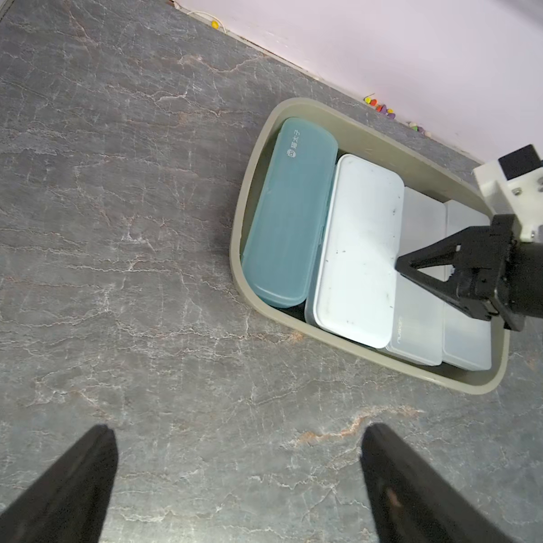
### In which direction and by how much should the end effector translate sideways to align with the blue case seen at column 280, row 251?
4.9 cm right.

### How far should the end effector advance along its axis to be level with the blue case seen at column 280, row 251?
About 22.7 cm.

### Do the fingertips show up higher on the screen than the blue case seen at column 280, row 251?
No.

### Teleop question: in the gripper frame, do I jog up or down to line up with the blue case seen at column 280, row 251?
Down.

